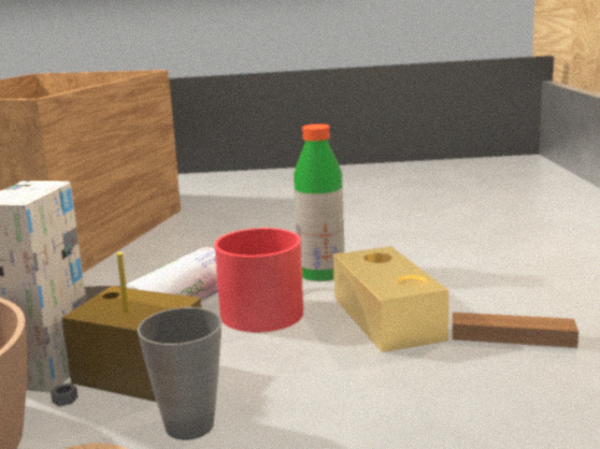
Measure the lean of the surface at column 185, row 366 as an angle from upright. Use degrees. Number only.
7
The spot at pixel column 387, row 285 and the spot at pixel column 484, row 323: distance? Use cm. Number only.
9.6
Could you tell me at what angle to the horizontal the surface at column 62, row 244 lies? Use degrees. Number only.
90
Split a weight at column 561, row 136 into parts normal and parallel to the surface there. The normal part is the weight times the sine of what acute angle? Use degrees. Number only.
0
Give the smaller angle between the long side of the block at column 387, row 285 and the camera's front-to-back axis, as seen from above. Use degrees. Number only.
16
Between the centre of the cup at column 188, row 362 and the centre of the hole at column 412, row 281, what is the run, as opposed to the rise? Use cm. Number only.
25.0
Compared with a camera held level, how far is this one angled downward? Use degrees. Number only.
18
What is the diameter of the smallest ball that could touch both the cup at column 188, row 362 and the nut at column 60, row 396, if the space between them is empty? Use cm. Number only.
8.9
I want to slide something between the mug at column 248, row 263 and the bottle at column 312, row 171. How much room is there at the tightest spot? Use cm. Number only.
2.3
